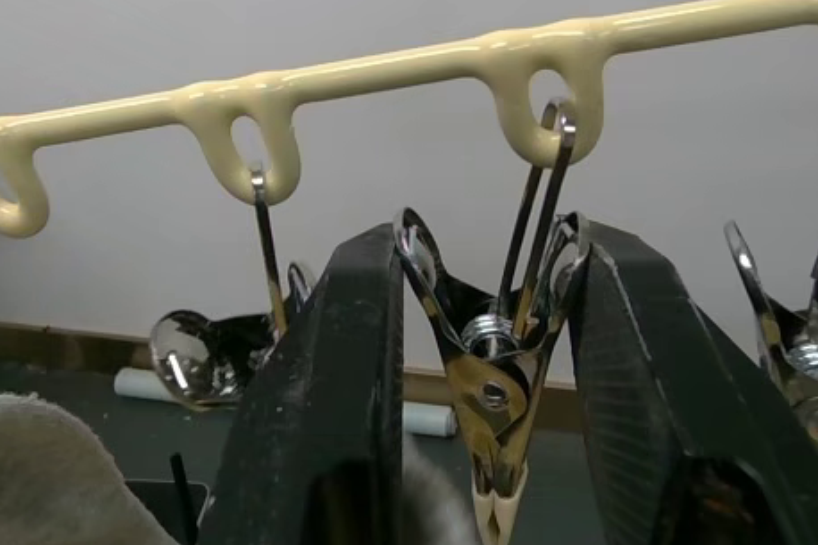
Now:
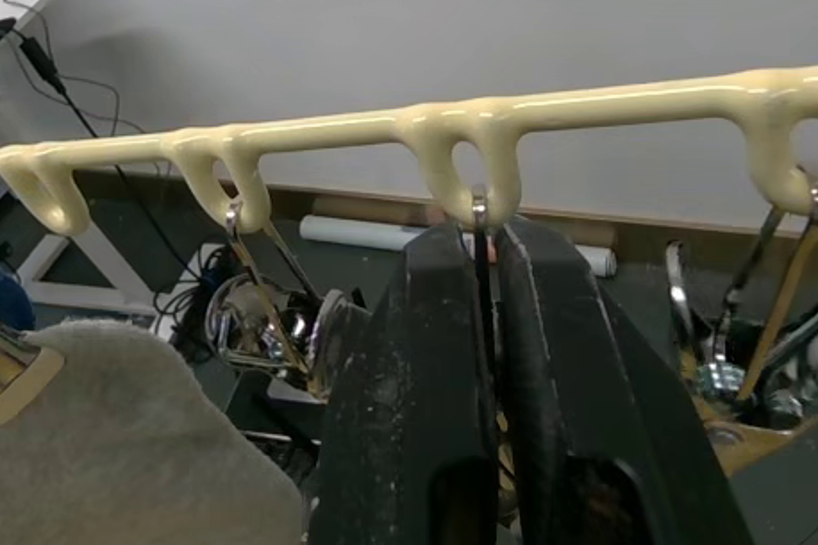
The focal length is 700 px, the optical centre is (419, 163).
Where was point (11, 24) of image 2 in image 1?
out of view
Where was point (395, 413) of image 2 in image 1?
on the gripper
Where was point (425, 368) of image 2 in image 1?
on the gripper
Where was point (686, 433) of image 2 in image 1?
on the gripper
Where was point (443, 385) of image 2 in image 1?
on the gripper
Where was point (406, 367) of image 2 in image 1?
on the gripper
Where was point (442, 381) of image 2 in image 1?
on the gripper
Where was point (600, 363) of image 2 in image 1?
on the gripper
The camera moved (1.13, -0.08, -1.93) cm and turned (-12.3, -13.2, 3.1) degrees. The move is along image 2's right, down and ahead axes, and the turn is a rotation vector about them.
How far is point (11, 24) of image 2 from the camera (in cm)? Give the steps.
In image 1: out of view, so can't triangulate
Depth ≈ 93.1 cm
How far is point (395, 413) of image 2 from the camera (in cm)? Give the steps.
In image 1: it moves with the camera, so can't triangulate
Depth ≈ 6.2 cm
